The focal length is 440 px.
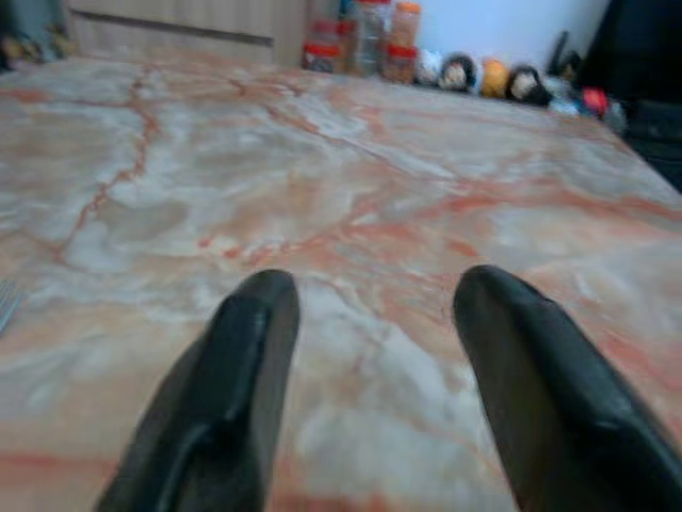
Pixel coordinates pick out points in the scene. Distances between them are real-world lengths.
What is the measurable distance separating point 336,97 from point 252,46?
19.55 inches

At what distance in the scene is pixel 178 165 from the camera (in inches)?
15.97

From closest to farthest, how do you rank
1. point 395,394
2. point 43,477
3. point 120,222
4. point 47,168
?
point 43,477 → point 395,394 → point 120,222 → point 47,168

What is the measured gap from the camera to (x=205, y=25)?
1015mm

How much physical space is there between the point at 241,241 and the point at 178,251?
1.73 inches

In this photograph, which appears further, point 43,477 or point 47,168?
point 47,168

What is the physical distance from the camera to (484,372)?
3.49 inches

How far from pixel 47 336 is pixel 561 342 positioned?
0.252 m

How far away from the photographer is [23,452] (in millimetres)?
177

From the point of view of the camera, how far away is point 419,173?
17.85 inches

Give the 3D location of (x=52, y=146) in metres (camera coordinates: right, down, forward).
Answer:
(-0.287, -0.107, 0.413)

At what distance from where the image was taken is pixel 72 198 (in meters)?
0.339

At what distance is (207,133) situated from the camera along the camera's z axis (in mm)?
477

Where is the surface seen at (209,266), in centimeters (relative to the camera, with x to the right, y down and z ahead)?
(-9.3, 0.6, 28.9)

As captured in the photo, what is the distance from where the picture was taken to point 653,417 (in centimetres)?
6.1

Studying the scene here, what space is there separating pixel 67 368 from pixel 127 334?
0.032 m

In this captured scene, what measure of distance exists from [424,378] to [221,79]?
1.991 feet

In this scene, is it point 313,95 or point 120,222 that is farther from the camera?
point 313,95

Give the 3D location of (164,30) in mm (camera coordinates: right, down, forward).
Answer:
(-448, -551, 1036)

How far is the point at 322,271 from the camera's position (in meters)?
0.297

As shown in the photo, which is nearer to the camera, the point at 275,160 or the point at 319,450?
the point at 319,450

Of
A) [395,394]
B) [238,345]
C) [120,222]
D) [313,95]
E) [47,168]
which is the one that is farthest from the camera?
[313,95]

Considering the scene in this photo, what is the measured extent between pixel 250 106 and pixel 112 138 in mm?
192
